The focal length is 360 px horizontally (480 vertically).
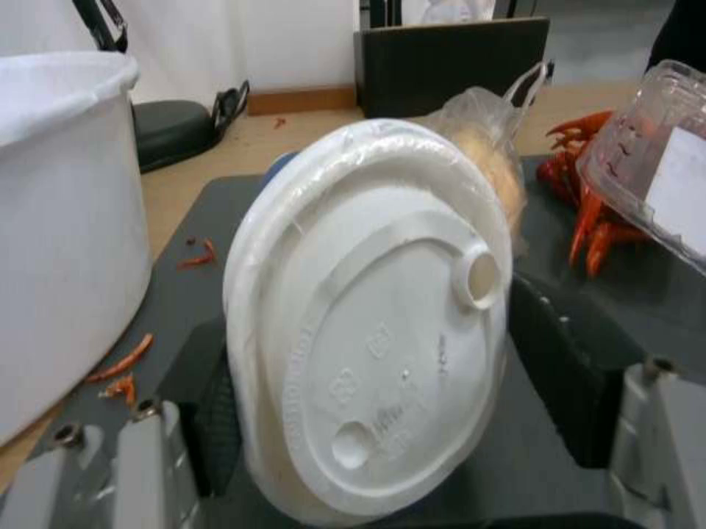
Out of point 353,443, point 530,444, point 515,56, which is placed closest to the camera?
point 353,443

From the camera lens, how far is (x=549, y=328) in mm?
102

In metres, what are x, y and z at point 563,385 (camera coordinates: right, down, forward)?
(0.057, 0.023, 0.096)

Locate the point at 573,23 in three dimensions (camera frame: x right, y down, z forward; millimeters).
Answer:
(1480, -1257, 2382)

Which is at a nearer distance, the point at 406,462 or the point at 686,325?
the point at 406,462

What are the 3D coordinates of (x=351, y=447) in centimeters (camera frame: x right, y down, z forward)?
(-0.1, 3.8, 10.3)

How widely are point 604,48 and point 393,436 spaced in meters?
3.149

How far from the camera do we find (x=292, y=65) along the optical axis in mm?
492

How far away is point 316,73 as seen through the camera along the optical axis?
0.497 m

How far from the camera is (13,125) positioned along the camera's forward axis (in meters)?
0.112

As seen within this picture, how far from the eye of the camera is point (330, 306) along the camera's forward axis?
90mm

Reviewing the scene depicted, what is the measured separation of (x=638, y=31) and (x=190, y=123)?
3125 millimetres

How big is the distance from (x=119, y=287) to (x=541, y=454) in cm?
19.9

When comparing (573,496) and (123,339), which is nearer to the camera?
(573,496)

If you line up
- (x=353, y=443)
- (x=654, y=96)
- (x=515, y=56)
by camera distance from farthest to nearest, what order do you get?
(x=515, y=56), (x=654, y=96), (x=353, y=443)

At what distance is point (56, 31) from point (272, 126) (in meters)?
0.337

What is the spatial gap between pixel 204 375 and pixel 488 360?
0.085 metres

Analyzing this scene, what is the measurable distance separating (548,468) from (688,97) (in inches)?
10.75

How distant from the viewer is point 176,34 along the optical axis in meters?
0.506

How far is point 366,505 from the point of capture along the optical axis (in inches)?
4.22

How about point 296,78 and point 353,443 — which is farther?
point 296,78

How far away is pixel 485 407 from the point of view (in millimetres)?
118

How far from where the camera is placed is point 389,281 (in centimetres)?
9.6
